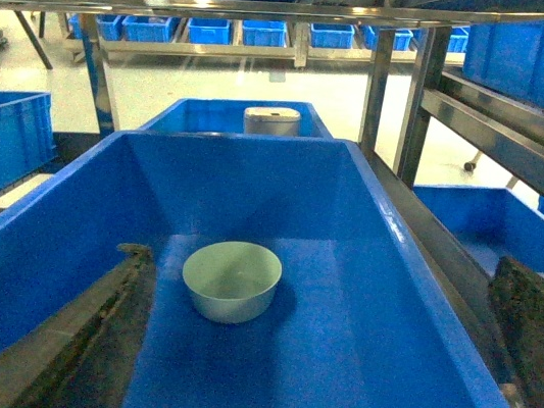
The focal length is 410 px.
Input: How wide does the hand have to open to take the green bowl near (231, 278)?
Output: roughly 11 centimeters
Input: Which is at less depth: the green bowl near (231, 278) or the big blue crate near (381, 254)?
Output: the big blue crate
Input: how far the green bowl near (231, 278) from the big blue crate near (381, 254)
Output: roughly 24 centimeters
